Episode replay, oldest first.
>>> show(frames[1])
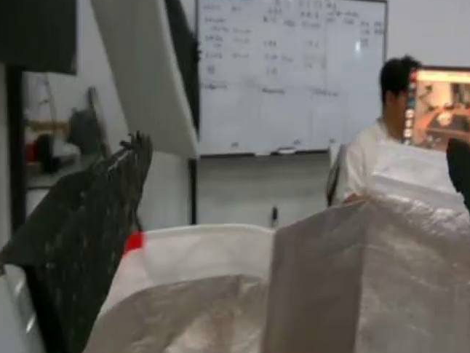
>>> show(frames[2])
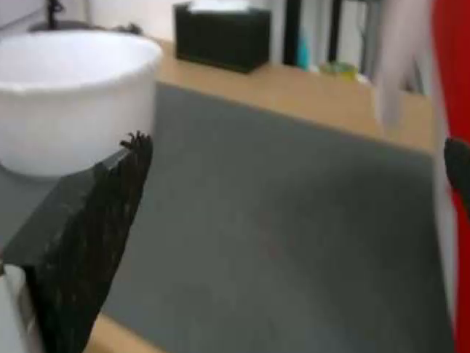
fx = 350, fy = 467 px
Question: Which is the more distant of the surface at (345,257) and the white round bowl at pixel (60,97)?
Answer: the white round bowl at pixel (60,97)

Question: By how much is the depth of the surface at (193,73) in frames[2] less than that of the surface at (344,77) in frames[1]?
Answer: 2.07 m

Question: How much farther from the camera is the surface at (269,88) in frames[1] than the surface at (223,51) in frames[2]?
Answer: 1.93 m

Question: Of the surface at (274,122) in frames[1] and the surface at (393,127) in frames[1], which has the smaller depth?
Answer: the surface at (393,127) in frames[1]

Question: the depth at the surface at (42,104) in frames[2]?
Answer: 0.40 m

